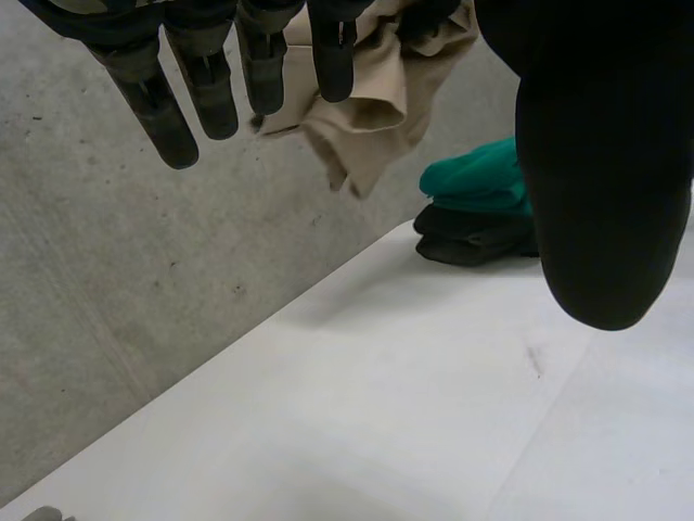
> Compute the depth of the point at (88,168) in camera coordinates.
0.605 m
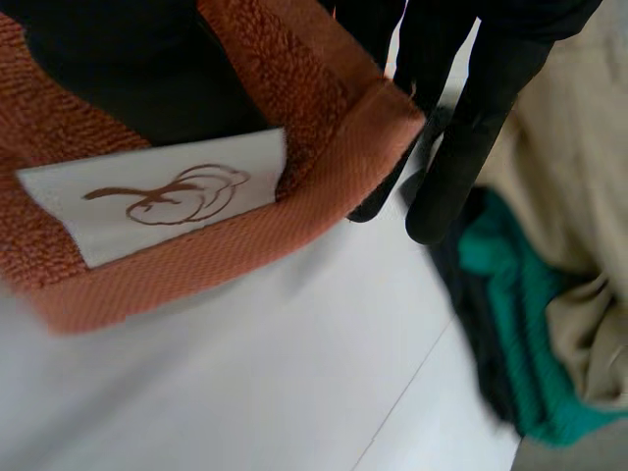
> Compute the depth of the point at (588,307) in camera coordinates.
0.225 m
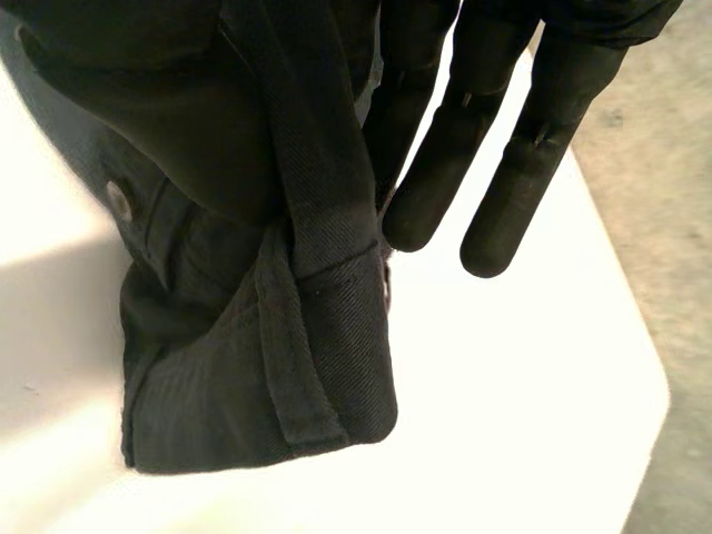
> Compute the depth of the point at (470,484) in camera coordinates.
0.355 m
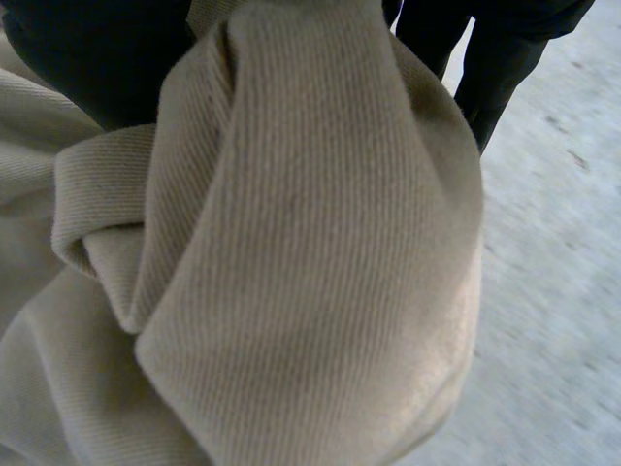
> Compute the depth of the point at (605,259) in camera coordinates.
0.529 m
